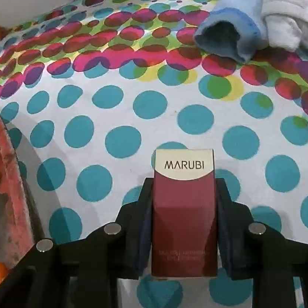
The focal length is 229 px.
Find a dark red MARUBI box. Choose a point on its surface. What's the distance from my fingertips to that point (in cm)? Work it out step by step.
Where the fingertips would meet: pixel (184, 187), depth ≈ 13.1 cm
Dark red MARUBI box: pixel (184, 209), depth ≈ 9.6 cm
Forward = object depth - fingertip depth = 9.6 - 13.1 = -3.5 cm
Right of the fingertips ≈ 0.0 cm
Down from the fingertips ≈ 0.1 cm
Total distance = √(forward² + right² + down²) = √((-3.5)² + 0.0² + 0.1²) = 3.5 cm
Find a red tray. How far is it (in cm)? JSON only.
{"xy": [0, 142], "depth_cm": 10.5}
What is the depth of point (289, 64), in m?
0.183
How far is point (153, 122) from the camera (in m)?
0.154
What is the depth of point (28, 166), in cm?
13.7
